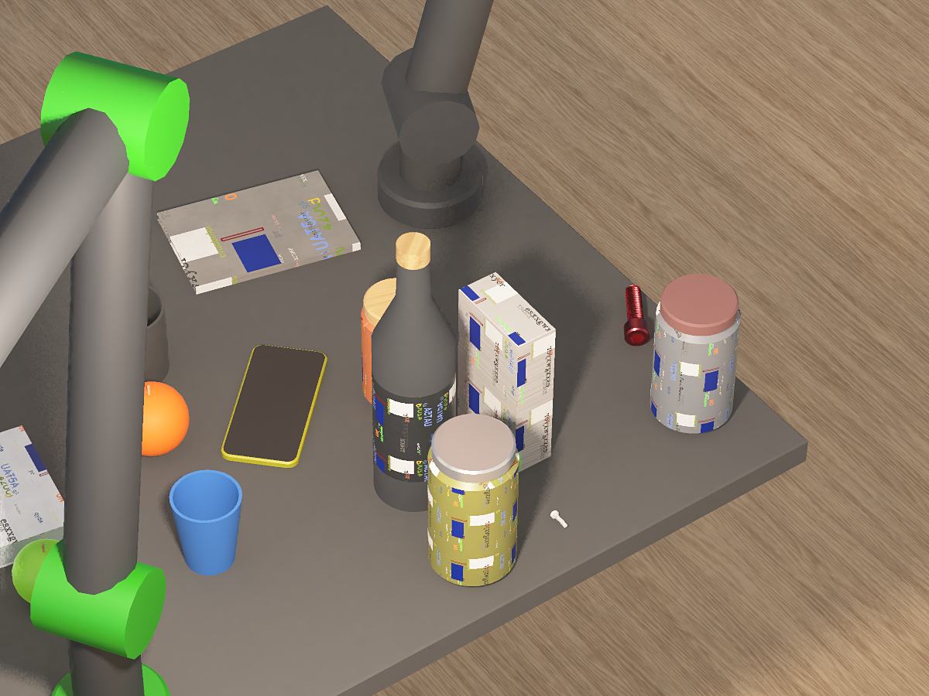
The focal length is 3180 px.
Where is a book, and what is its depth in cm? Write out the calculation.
Position in the image: (258, 231)
Edges: (175, 253), (339, 209)
Span in the image = √((339 − 175)² + (253 − 209)²) = 170 px
True span ≈ 17.6 cm
Depth = focal length × true span ÷ span in the image = 3180 × 17.6 ÷ 170 = 329.2 cm
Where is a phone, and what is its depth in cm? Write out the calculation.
Position in the image: (274, 406)
Edges: (238, 395), (311, 416)
Span in the image = √((311 − 238)² + (416 − 395)²) = 76 px
True span ≈ 7.6 cm
Depth = focal length × true span ÷ span in the image = 3180 × 7.6 ÷ 76 = 318.0 cm
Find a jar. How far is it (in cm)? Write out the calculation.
Position in the image: (695, 353)
Edges: (690, 432), (701, 274)
Span in the image = √((701 − 690)² + (432 − 274)²) = 158 px
True span ≈ 15.5 cm
Depth = focal length × true span ÷ span in the image = 3180 × 15.5 ÷ 158 = 312.0 cm
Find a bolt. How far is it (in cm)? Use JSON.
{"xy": [635, 318], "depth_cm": 310.5}
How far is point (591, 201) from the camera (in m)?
4.62
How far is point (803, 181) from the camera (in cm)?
465.9
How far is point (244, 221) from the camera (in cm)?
321.7
